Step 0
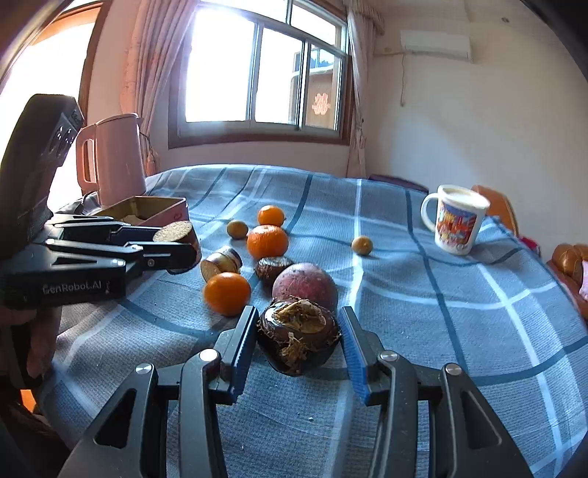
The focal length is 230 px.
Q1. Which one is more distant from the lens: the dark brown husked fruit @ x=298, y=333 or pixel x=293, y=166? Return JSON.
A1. {"estimate": "pixel x=293, y=166"}

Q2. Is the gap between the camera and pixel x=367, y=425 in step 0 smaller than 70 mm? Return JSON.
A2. {"estimate": false}

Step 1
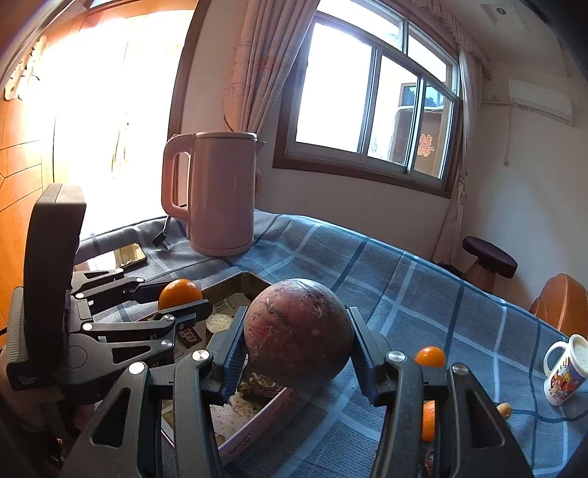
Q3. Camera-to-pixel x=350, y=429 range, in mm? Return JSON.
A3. {"estimate_mm": 156}

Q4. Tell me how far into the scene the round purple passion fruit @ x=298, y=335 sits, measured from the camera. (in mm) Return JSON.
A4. {"estimate_mm": 78}

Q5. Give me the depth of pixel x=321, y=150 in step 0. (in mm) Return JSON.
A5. {"estimate_mm": 1928}

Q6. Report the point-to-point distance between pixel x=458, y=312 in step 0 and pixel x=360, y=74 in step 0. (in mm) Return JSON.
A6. {"estimate_mm": 2424}

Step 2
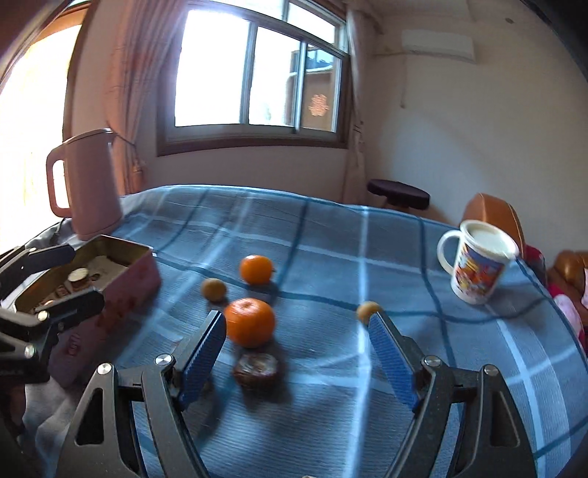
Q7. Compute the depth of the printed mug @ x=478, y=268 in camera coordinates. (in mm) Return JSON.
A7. {"estimate_mm": 222}

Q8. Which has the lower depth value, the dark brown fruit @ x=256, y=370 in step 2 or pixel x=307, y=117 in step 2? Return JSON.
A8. {"estimate": "dark brown fruit @ x=256, y=370 in step 2"}

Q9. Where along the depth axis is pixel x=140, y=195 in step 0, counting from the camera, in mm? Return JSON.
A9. {"estimate_mm": 448}

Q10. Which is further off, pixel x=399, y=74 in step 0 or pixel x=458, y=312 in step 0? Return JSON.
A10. {"estimate": "pixel x=399, y=74 in step 0"}

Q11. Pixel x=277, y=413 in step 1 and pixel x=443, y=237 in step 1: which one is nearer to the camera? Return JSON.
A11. {"estimate": "pixel x=277, y=413 in step 1"}

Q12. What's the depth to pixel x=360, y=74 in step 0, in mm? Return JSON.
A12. {"estimate_mm": 1670}

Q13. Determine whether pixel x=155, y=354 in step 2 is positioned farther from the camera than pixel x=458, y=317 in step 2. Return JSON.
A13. {"estimate": false}

